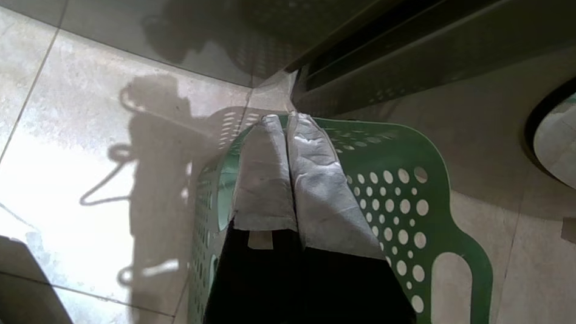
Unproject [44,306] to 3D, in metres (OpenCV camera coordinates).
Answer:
(-0.357, 0.211, 0.553)

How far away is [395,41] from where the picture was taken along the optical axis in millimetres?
406

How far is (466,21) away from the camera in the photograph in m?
0.325

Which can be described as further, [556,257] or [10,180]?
[556,257]

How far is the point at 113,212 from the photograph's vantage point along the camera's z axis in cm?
59.3

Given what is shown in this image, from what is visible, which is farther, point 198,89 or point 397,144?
point 198,89

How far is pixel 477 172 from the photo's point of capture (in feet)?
2.134

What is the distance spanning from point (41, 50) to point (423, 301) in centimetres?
63.5

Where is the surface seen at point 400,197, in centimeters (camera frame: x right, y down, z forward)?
(13.9, 4.4, 51.9)

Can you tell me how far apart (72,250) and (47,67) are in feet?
0.918

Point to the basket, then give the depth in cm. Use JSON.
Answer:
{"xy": [408, 189], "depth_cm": 51.0}

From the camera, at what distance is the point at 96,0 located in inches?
15.72

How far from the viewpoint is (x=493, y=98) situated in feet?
1.281

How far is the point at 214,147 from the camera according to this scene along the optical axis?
0.659m

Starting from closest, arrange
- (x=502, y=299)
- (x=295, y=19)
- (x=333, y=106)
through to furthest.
(x=295, y=19) < (x=333, y=106) < (x=502, y=299)

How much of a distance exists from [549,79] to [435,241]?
0.723ft

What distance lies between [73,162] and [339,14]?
0.457 metres

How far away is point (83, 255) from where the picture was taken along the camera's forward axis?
0.574 m
